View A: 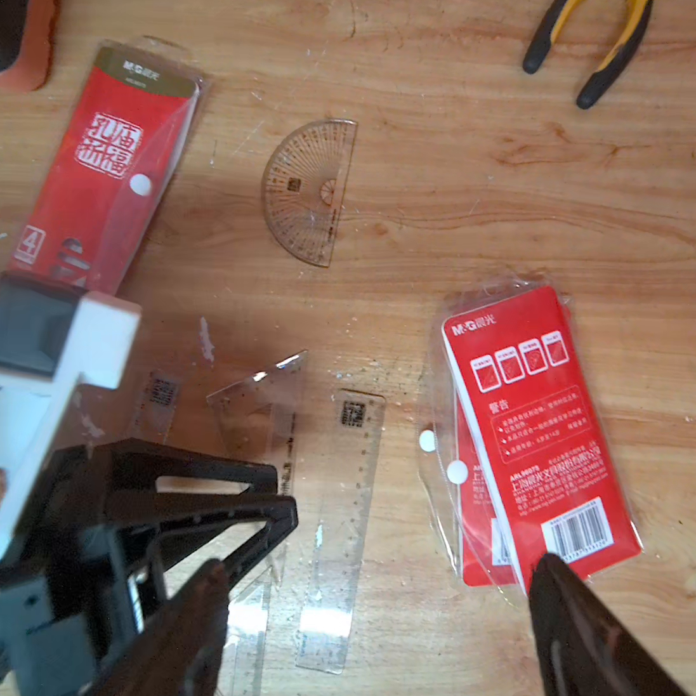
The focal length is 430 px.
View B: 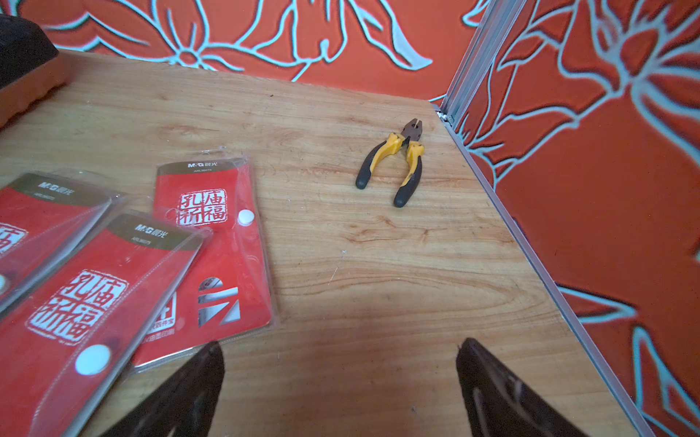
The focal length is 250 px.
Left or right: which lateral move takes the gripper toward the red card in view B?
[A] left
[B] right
[A]
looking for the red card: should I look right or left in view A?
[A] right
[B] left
[A]
